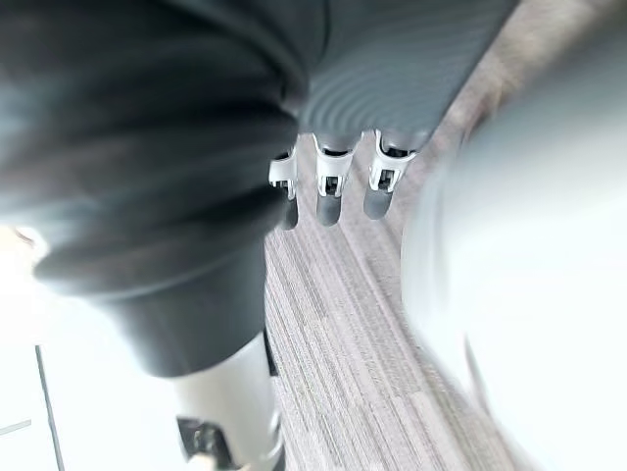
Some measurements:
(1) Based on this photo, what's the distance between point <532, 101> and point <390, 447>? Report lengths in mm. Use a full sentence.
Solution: From point <532, 101> to point <390, 447> it is 715 mm.
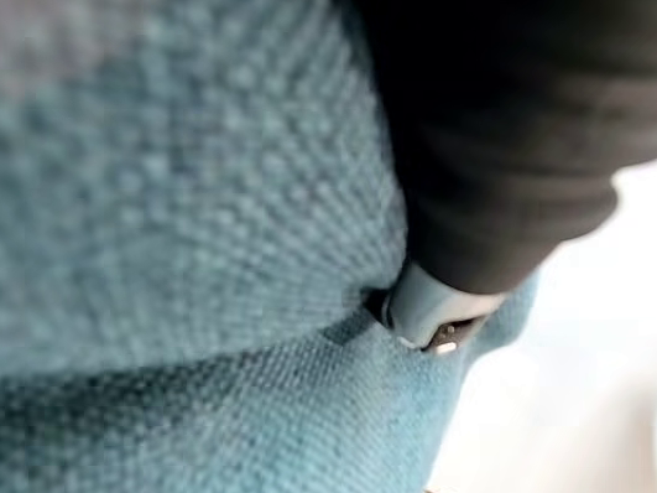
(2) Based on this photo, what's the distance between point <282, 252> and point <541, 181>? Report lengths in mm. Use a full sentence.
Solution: From point <282, 252> to point <541, 181> it is 45 mm.
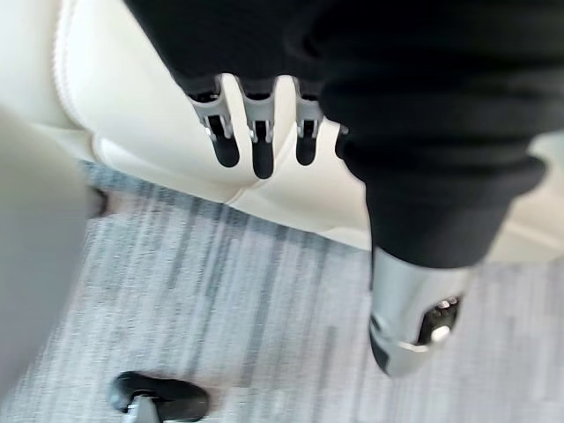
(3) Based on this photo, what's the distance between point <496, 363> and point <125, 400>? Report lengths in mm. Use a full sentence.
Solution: From point <496, 363> to point <125, 400> it is 1084 mm.
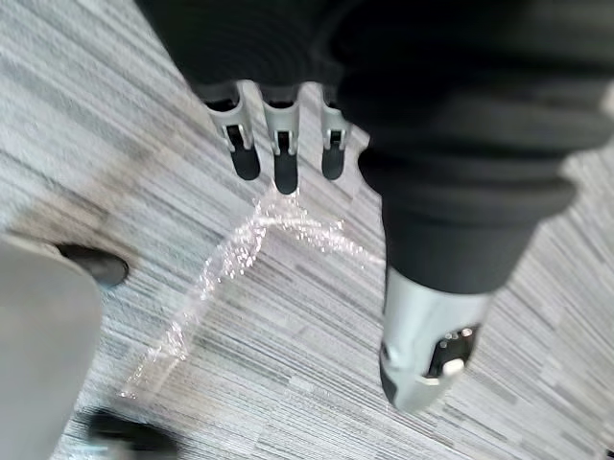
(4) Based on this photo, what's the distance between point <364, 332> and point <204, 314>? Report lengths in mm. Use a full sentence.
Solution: From point <364, 332> to point <204, 314> it is 366 mm.
